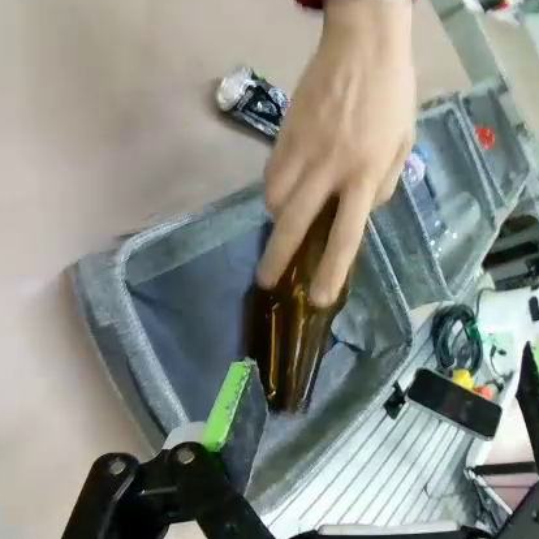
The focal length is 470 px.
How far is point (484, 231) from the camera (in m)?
0.709
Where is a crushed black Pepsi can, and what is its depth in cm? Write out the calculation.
Location: (248, 96)
Endpoints: (240, 122), (266, 81)
Size in the image = √((266 - 240)² + (122 - 81)²) = 49 px
Real size ≈ 5.0 cm
Distance = focal length · real size / size in the image = 470 · 5.0 / 49 = 48.0 cm
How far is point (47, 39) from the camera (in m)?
0.358
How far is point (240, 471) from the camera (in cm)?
10.8
